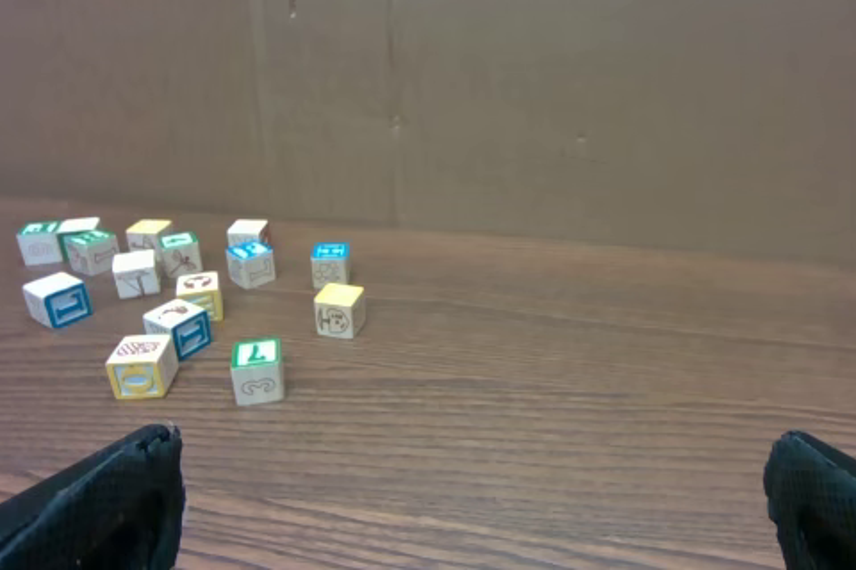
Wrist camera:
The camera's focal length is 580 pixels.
Input: If this image were split down the middle into two tiles, which tile would hold the green-faced cube near <255, 364>, right or left? Format: JSON
Output: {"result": "left"}
Input: To find the yellow cube near <197, 285> in a copy of this photo rotated 180 degrees, should you look on the right or left? Format: JSON
Output: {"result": "right"}
Input: Which direction, right or left, do you sweep the green-faced cube near <255, 364> to get it farther from the gripper, as the camera sees it? Format: JSON
Output: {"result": "left"}
